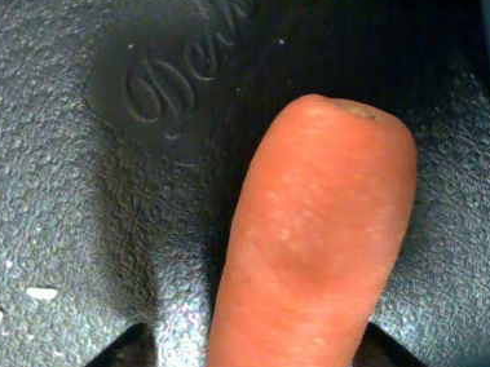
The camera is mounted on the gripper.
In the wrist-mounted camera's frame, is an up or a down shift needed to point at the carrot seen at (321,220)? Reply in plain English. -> Move up in the image.
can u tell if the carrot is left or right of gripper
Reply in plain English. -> Right, as far as I can tell.
